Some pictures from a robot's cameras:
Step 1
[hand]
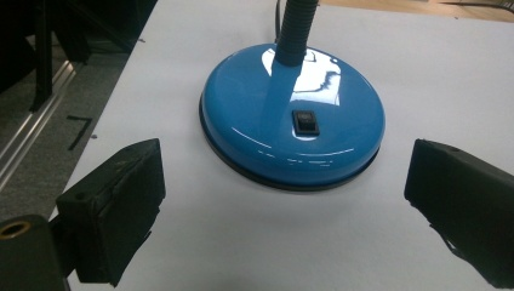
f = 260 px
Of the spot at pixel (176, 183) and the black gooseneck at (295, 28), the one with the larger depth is the black gooseneck at (295, 28).
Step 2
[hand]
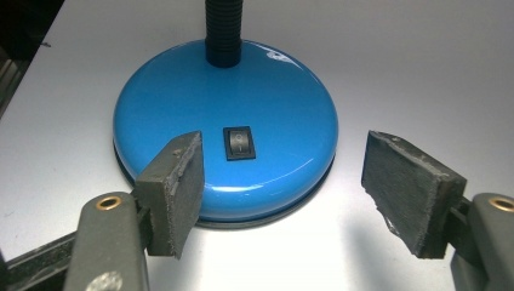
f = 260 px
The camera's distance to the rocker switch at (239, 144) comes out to 13.9 cm.
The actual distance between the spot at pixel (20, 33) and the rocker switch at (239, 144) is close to 147.9 cm.
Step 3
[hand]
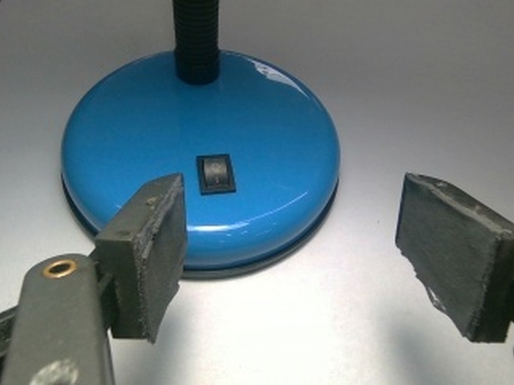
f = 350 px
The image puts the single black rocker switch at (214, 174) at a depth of 15.1 cm.
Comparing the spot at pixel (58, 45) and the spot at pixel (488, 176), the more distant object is the spot at pixel (58, 45).
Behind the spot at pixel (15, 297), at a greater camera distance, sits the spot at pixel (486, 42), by 16.8 cm.
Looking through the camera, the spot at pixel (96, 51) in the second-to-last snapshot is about 21.1 cm away.
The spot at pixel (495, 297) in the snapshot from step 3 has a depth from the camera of 7.2 cm.
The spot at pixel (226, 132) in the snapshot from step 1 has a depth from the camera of 16.9 cm.
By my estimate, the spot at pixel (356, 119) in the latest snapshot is 22.3 cm from the camera.
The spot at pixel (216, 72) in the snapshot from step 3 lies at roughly 18.9 cm from the camera.
